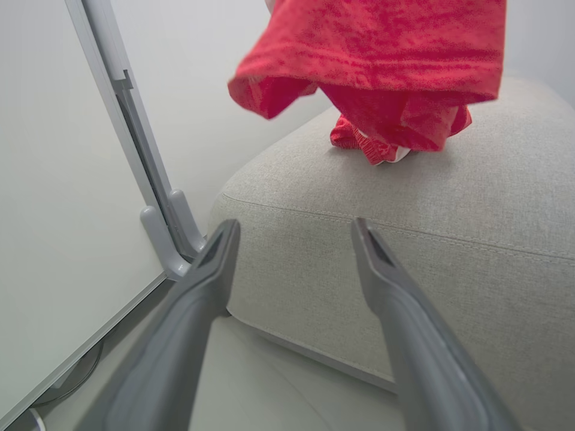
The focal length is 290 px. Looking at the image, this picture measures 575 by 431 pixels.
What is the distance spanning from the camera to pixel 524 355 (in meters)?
0.254

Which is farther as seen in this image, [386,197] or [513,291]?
[386,197]

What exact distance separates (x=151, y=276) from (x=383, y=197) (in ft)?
1.851

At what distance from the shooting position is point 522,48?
0.981 metres

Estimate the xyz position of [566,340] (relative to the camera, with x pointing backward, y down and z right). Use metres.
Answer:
(-0.231, 0.108, 0.237)

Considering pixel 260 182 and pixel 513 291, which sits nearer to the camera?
pixel 513 291

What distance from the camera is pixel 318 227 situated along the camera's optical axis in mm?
339

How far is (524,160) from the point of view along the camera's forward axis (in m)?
0.316

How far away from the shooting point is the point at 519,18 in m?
0.941

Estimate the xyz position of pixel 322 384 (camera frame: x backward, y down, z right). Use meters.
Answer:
(-0.508, 0.291, 0.061)

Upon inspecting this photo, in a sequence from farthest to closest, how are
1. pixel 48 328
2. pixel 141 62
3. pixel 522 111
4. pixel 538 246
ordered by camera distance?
1. pixel 141 62
2. pixel 48 328
3. pixel 522 111
4. pixel 538 246

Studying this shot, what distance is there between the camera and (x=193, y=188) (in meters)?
0.740

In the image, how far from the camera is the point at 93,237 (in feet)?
1.794

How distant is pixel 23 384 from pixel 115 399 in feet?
2.057

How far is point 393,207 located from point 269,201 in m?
0.157

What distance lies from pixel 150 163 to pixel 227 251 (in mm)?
609

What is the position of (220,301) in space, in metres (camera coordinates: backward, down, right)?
(-0.091, 0.026, -0.020)

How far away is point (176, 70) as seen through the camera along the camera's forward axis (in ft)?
2.075

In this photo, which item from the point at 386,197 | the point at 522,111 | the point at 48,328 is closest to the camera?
the point at 386,197

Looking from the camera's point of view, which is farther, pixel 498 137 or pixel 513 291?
pixel 498 137

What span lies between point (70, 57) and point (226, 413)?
632 millimetres

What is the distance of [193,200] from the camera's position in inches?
29.48

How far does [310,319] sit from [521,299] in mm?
239
